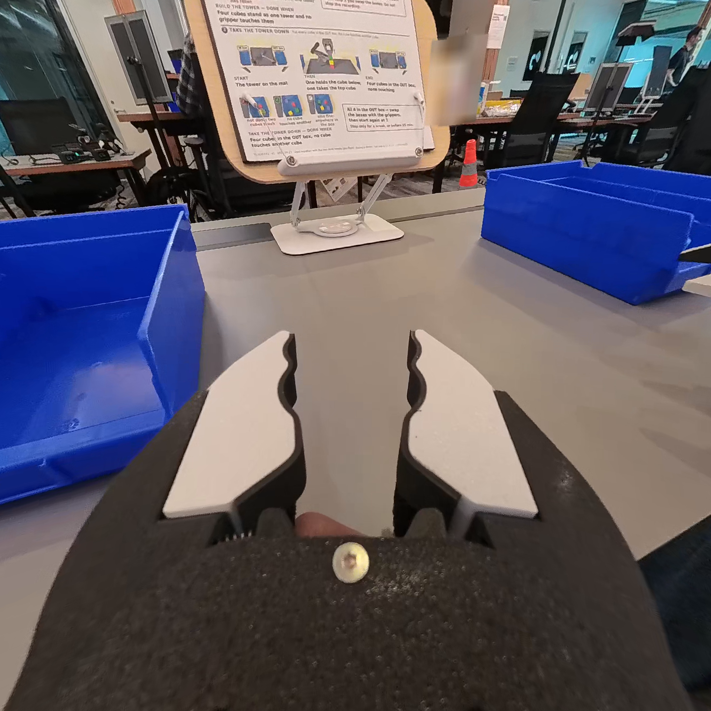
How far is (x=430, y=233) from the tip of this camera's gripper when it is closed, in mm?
489

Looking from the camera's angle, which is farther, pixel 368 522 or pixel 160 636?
pixel 368 522

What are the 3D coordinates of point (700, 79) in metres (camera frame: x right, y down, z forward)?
(2.601, -2.079, 2.249)

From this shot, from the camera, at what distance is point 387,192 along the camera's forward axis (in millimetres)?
3853

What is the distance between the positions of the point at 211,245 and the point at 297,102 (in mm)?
268

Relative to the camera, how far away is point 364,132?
1.377 feet

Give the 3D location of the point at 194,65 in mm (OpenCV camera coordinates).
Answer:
(-700, -1260, 1295)

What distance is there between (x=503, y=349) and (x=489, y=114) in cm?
312.8

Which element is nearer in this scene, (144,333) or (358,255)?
(144,333)

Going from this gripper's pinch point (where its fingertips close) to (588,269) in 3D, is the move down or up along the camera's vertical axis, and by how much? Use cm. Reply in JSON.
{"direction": "up", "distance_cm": 9.9}

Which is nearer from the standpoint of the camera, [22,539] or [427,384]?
[427,384]

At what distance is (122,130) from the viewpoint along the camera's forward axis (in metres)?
3.962

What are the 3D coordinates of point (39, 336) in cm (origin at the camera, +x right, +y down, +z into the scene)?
(-34.2, -2.1, 32.3)

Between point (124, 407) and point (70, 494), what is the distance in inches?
2.79

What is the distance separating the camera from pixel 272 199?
1.783 meters

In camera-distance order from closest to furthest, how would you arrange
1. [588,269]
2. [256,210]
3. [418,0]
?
[588,269]
[418,0]
[256,210]

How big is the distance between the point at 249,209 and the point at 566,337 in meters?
1.885

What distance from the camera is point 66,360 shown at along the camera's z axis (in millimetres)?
291

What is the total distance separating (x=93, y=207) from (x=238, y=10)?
2.896 m

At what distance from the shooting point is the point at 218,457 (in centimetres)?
7.1

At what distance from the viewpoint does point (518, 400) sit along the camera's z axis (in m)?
0.242

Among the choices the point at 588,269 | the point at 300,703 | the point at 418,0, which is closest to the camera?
the point at 300,703

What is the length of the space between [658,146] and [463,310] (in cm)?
389.8

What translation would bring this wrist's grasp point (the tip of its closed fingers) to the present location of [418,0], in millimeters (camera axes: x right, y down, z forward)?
(92, -501, 285)

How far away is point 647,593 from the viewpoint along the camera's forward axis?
0.050 metres

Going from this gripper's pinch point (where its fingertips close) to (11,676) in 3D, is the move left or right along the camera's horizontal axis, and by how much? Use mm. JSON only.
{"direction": "left", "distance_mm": 148}

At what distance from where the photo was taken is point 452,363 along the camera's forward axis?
0.338 feet
